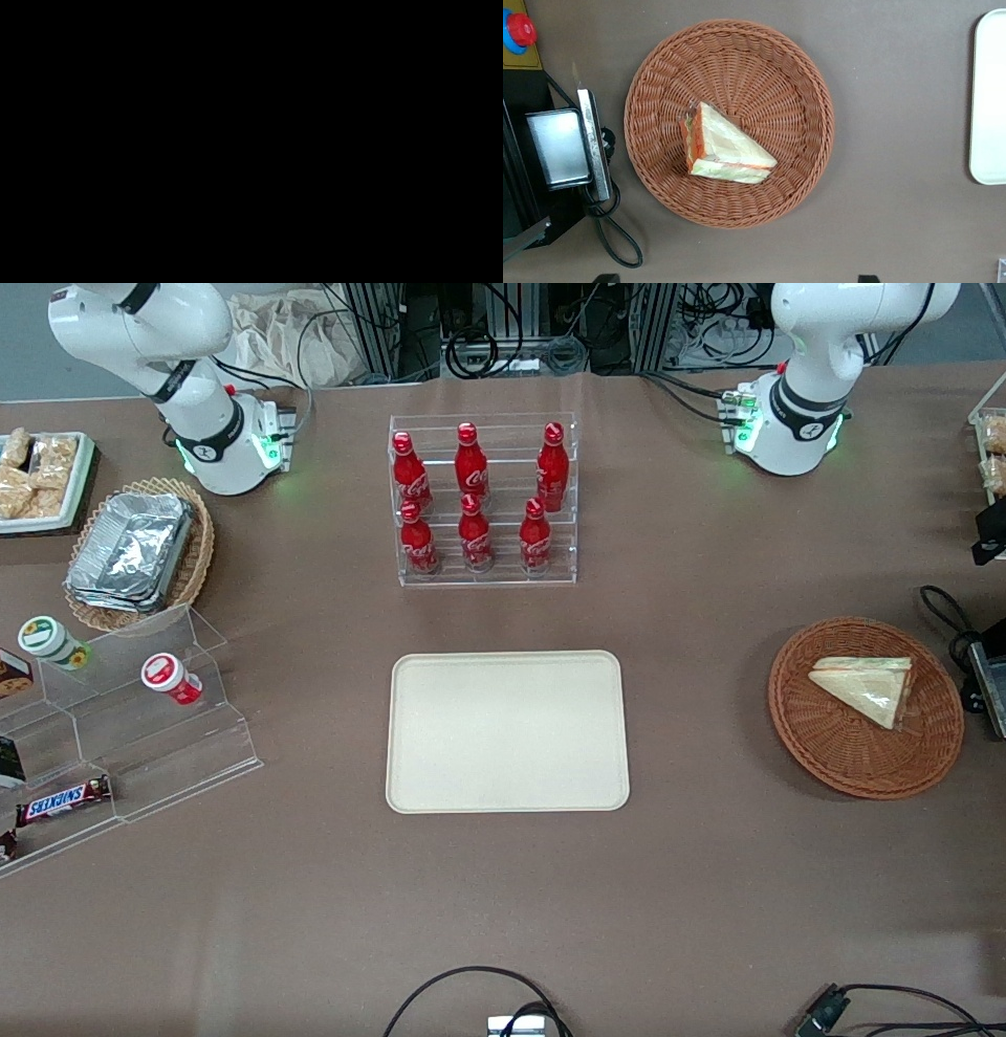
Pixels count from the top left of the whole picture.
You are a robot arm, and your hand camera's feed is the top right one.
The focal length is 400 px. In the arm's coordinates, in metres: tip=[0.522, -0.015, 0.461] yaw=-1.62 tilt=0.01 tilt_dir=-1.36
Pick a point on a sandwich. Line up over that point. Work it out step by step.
Sandwich: pixel (725, 147)
Spot straight below the gripper: (760, 138)
Error right in the picture ≈ -0.044 m
Error up in the picture ≈ 0.001 m
Picture right, in the arm's axes = (cos(yaw), sin(yaw)) = (cos(-1.62), sin(-1.62)) = (-0.049, -0.999)
Picture up, in the arm's axes = (-sin(yaw), cos(yaw)) = (0.999, -0.049)
Move = error right × picture right + error up × picture up = -0.044 × (-0.049, -0.999) + 0.001 × (0.999, -0.049) = (0.003, 0.044) m
New position = tip + move = (0.522, -0.015) + (0.003, 0.044) = (0.525, 0.029) m
Distance to move = √(0.003² + 0.044²) = 0.044 m
Lined up already (within 0.02 m)? 0.044 ≥ 0.02, so no
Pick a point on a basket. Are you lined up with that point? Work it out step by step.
Basket: pixel (729, 123)
Spot straight below the gripper: (760, 138)
Error right in the picture ≈ -0.042 m
Error up in the picture ≈ 0.027 m
Picture right, in the arm's axes = (cos(yaw), sin(yaw)) = (cos(-1.62), sin(-1.62)) = (-0.049, -0.999)
Picture up, in the arm's axes = (-sin(yaw), cos(yaw)) = (0.999, -0.049)
Move = error right × picture right + error up × picture up = -0.042 × (-0.049, -0.999) + 0.027 × (0.999, -0.049) = (0.029, 0.041) m
New position = tip + move = (0.522, -0.015) + (0.029, 0.041) = (0.551, 0.026) m
Distance to move = √(0.029² + 0.041²) = 0.050 m
Lined up (within 0.02 m)? 0.050 ≥ 0.02, so no
